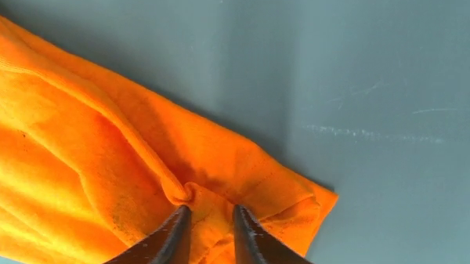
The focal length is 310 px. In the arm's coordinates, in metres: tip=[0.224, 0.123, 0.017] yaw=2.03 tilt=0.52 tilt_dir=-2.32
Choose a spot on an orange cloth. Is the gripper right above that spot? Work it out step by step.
Orange cloth: at (82, 158)
Where the gripper would land: (211, 211)
Offset right in the image ≈ -0.056 m
Offset up in the image ≈ 0.027 m
Image right, in the arm's axes = (cos(yaw), sin(yaw)) = (cos(2.03), sin(2.03)) = (-0.443, 0.896)
Image up, in the arm's axes = (-sin(yaw), cos(yaw)) = (-0.896, -0.443)
Move = offset right × image right + offset up × image up = -0.056 × (-0.443, 0.896) + 0.027 × (-0.896, -0.443) = (0.001, -0.062) m
Target = tip + move = (0.224, 0.123) + (0.001, -0.062) = (0.225, 0.061) m
Length of the move = √(0.001² + (-0.062)²) = 0.062 m
Lined up (within 0.02 m)? 0.062 ≥ 0.02, so no
